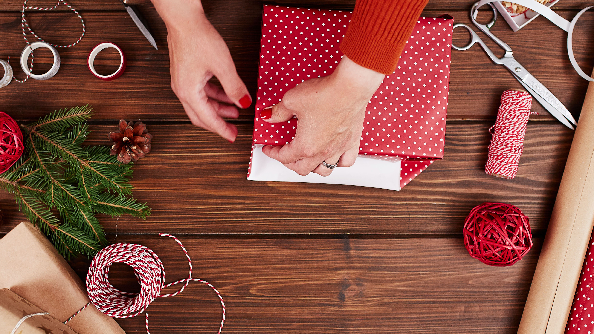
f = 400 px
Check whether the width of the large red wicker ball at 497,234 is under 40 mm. No
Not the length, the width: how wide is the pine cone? 49 mm
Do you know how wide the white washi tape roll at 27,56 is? 50 mm
